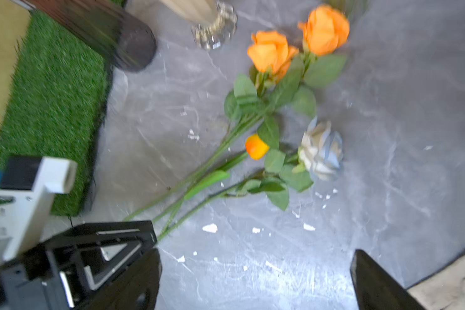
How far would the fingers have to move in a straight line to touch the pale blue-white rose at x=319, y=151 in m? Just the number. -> 0.215
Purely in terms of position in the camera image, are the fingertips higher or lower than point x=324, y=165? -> lower
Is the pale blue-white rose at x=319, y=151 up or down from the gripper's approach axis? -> down
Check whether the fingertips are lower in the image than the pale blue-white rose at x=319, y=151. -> yes
